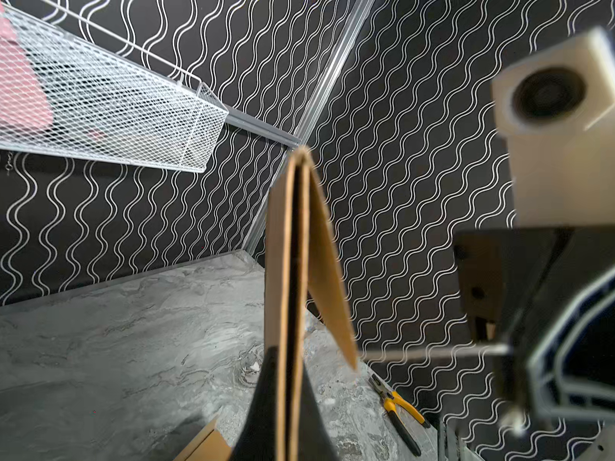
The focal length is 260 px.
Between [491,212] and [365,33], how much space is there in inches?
22.48

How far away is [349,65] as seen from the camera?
2.547 feet

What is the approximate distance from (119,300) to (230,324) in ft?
0.77

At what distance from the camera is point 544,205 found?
137 millimetres

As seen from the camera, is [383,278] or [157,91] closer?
[157,91]

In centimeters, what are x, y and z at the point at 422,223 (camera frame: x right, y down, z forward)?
(29.9, -1.9, 70.8)

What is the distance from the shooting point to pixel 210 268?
733mm

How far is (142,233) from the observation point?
55.9 centimetres

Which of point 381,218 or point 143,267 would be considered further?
point 381,218

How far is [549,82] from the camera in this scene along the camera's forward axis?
0.347ft

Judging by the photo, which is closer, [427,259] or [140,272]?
[140,272]

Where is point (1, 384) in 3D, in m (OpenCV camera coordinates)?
(-0.393, 0.186, 0.308)

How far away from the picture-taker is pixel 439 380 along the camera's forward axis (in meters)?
0.73

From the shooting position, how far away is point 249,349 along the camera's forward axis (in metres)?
0.57

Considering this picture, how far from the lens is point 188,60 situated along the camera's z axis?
443 mm

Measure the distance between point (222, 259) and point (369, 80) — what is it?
0.67m

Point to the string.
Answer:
(435, 350)

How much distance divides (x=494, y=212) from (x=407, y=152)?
24.0 cm
